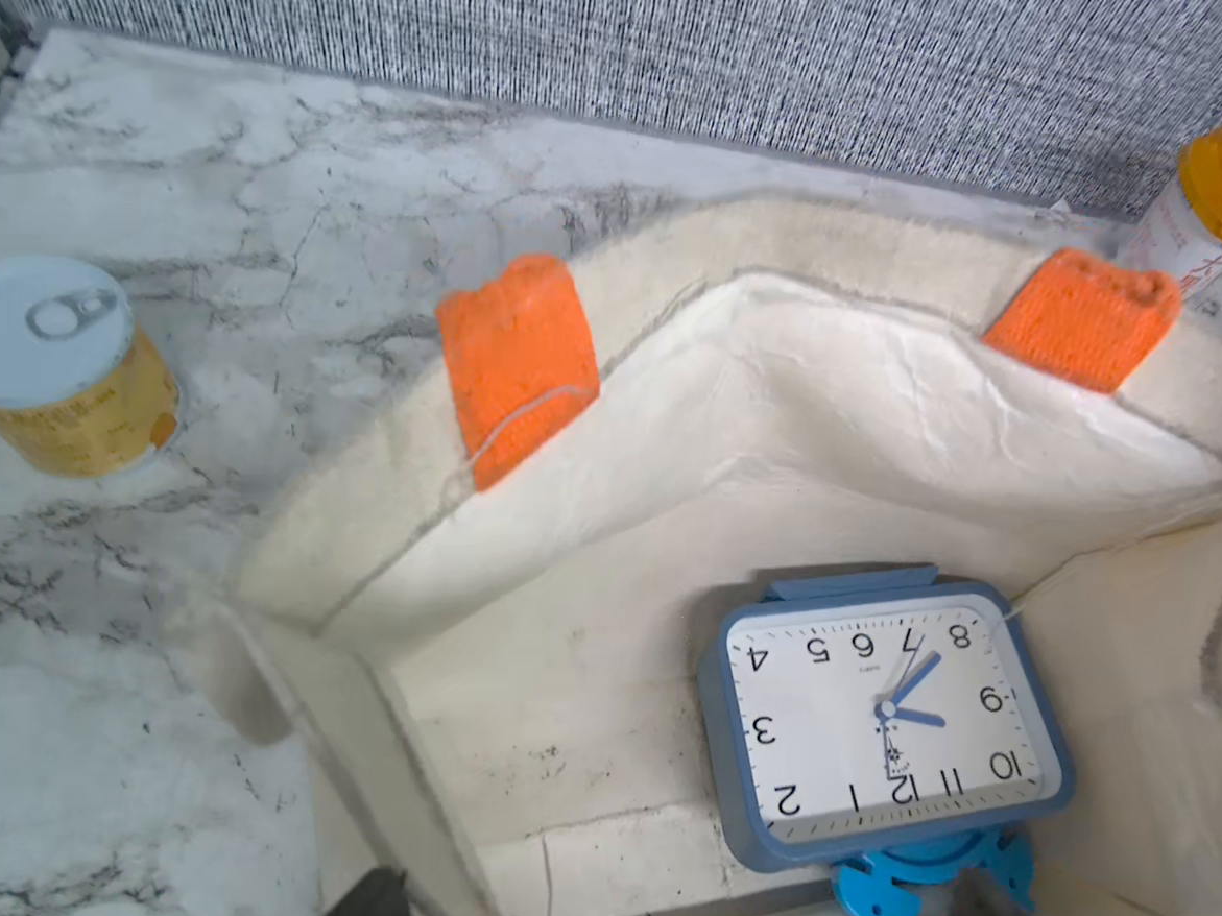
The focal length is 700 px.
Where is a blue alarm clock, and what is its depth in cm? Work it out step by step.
Location: (882, 733)
Edges: (708, 742), (1035, 672)
Apparent span = √((1035 − 708)² + (742 − 672)²) = 334 px
Actual span ≈ 14.8 cm
Depth = focal length × actual span ÷ apparent span = 700 × 14.8 ÷ 334 = 31.0 cm
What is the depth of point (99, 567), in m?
0.321
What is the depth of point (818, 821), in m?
0.272
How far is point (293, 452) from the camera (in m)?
0.364
